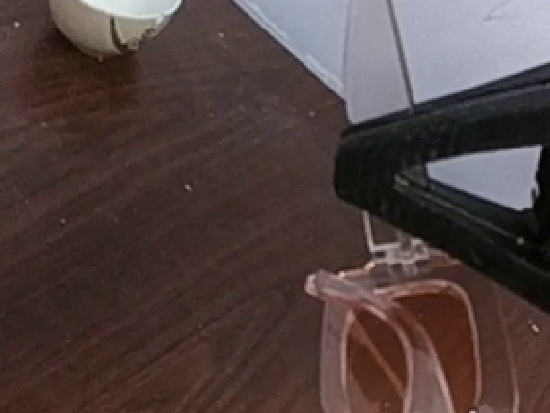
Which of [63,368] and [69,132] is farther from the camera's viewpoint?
[69,132]

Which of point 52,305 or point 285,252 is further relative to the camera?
point 285,252

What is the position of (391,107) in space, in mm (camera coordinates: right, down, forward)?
(31, -27, 174)

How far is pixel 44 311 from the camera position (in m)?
0.38

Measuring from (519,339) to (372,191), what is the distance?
0.44 metres

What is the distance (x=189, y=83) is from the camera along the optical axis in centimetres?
58.7

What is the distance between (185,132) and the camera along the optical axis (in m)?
0.54

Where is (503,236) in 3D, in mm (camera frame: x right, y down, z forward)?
(59, 8, 163)

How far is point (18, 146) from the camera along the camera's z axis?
452 mm

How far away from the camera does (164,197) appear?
48.3 centimetres

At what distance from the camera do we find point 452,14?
0.65m

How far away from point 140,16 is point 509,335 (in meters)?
0.41

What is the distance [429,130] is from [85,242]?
31.9cm

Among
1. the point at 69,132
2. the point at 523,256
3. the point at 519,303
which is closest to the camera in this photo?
the point at 523,256

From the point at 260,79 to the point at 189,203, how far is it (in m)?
0.20

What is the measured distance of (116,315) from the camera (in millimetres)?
399

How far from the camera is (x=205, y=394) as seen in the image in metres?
0.39

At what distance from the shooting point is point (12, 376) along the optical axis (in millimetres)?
342

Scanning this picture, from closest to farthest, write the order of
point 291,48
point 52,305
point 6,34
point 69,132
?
point 52,305 → point 69,132 → point 6,34 → point 291,48

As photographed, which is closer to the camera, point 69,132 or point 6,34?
point 69,132

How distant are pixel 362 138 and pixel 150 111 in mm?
405

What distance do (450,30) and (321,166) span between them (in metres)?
0.21

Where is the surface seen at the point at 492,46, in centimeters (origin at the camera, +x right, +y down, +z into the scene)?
(21.6, -16.5, 63.3)
